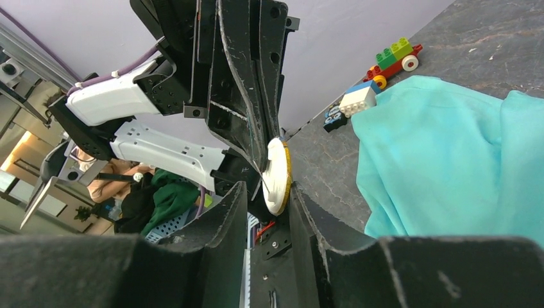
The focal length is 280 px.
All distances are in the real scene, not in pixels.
- the spot at (14, 201) / the spot at (96, 139) distance: 546 cm.
- larger camera distance the spot at (494, 18) or the spot at (444, 101): The spot at (494, 18).
- deeper of the spot at (59, 102) and the spot at (498, 287): The spot at (59, 102).
- excess range of the spot at (14, 201) relative to the spot at (96, 139): 389 cm.
- camera depth of the spot at (235, 109): 20 cm.
